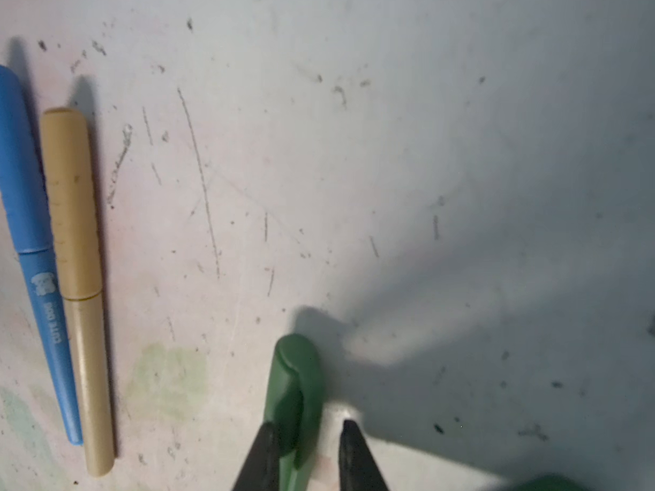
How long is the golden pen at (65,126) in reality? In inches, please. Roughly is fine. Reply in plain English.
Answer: around 5 inches
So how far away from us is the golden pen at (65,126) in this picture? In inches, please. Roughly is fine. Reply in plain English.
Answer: Its depth is about 4 inches.
